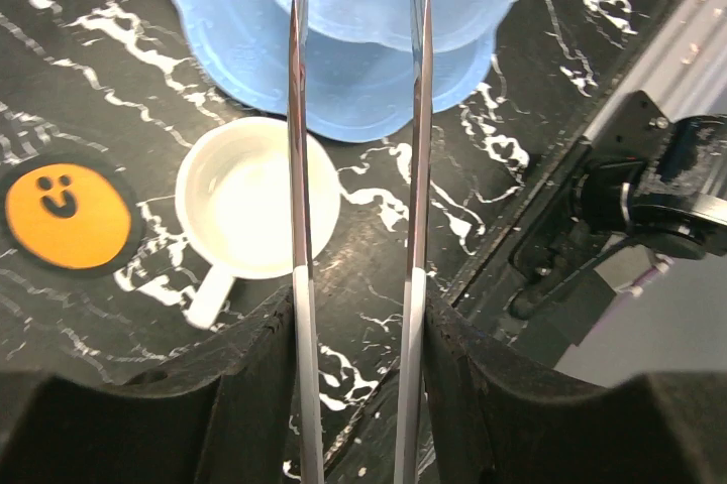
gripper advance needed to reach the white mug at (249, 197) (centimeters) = 14.8
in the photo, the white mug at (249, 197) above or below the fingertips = above
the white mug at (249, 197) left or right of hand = left
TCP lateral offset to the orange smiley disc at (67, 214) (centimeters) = left 19.9
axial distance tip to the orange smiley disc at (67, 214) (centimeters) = 12.1
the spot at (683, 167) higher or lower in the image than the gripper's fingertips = higher
